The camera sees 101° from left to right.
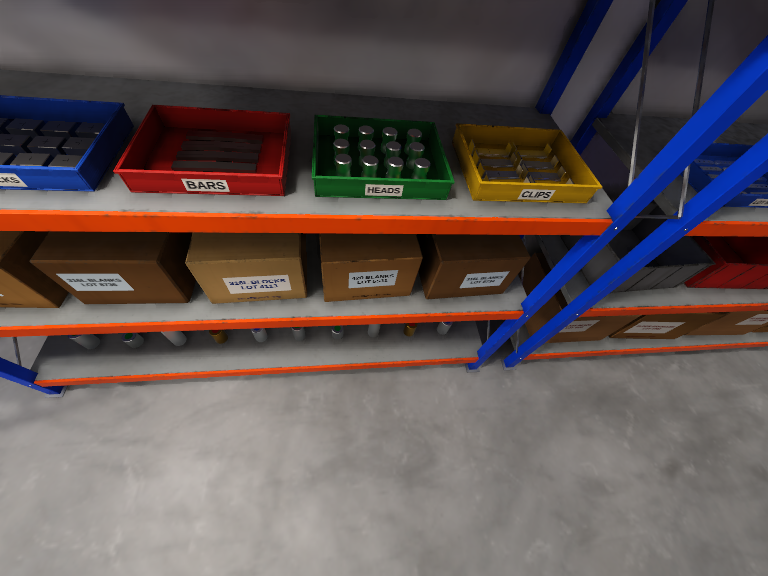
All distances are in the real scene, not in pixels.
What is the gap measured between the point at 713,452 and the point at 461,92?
1897 mm

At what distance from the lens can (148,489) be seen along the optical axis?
3.706 feet

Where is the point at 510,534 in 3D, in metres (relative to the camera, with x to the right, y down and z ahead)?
(0.471, 0.918, 1.177)

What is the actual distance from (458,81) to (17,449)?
1964 mm

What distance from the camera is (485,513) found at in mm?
1204

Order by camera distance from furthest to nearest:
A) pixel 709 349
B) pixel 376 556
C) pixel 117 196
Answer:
pixel 709 349 > pixel 376 556 > pixel 117 196

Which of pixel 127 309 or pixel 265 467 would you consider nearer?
pixel 127 309

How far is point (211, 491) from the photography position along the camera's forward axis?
114.7 centimetres

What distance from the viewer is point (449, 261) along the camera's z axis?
88.3 centimetres

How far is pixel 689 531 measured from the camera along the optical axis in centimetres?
124.8

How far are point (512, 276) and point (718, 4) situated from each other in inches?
33.51

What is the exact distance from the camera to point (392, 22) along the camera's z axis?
30.72 inches

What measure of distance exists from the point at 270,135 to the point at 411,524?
134.6 cm

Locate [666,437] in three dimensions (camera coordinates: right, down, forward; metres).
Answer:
(1.293, 0.684, 1.446)

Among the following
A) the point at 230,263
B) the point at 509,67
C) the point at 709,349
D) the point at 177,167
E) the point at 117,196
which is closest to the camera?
the point at 117,196

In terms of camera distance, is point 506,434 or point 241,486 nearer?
point 241,486

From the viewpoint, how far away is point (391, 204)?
65.9 centimetres

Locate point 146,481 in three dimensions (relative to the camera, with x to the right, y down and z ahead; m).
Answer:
(-0.858, 0.699, 1.142)

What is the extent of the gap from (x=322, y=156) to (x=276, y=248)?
27.1 cm

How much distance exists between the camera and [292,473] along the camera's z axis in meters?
1.21

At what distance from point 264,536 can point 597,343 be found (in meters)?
1.61

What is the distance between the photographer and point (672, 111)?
105.1cm
